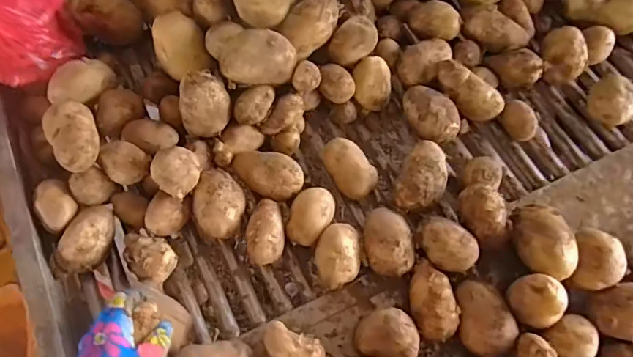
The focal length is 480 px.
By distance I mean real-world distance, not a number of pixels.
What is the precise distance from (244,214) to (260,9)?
255 mm

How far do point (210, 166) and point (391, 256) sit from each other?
0.239 m

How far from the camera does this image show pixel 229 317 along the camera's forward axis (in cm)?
55.1

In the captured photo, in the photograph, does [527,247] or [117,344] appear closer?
[117,344]

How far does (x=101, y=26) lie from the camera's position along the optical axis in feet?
2.160

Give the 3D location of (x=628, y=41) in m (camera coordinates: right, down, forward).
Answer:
(0.463, -0.205, 0.747)

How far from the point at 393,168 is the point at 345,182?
7.7 cm

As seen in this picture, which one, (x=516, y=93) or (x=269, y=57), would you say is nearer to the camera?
(x=269, y=57)

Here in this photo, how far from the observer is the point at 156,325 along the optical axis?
1.533 ft

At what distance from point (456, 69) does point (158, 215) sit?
423mm

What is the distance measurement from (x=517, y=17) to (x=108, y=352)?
2.218ft

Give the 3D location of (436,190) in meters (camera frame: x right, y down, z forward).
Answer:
(0.141, 0.014, 0.582)

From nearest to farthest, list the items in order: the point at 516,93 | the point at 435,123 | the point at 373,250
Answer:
the point at 373,250
the point at 435,123
the point at 516,93

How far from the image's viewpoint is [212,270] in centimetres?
56.9

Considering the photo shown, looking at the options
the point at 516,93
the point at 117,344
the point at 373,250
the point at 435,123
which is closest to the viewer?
the point at 117,344

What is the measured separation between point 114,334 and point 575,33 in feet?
2.230

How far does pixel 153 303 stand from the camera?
474 millimetres

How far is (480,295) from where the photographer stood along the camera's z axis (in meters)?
0.535

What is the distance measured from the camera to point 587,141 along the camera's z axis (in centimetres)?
68.4

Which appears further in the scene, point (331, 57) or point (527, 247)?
point (331, 57)

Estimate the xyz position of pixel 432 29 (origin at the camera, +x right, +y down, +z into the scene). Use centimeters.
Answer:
(16.2, -21.1, 68.9)

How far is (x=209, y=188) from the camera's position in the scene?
0.562m

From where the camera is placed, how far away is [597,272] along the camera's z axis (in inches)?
21.69
